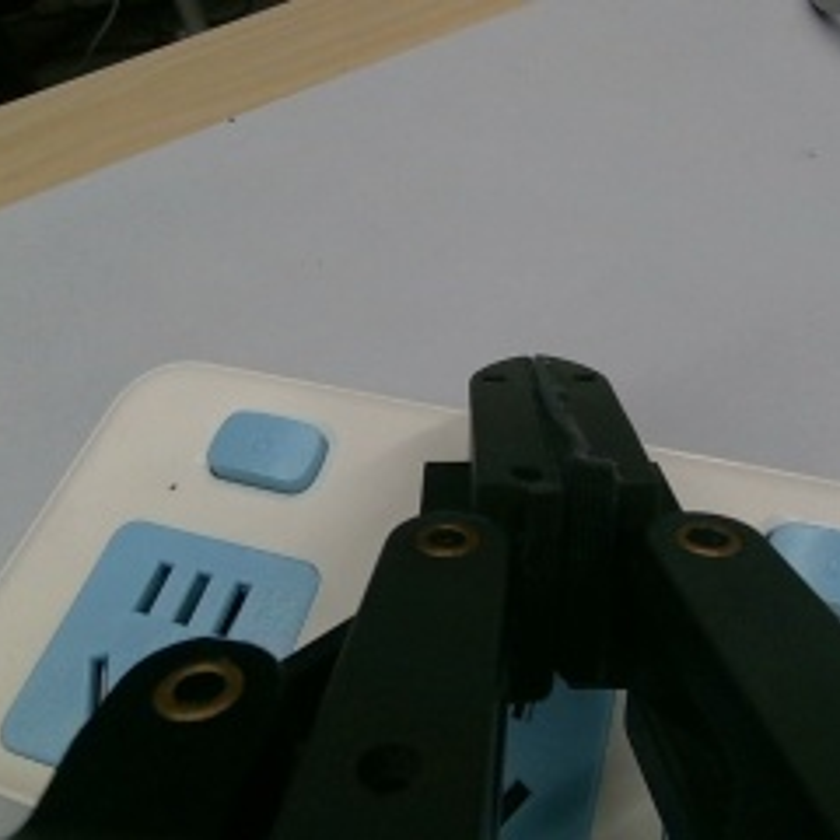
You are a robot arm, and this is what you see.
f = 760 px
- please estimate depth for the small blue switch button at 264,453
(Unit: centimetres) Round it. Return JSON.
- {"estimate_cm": 12}
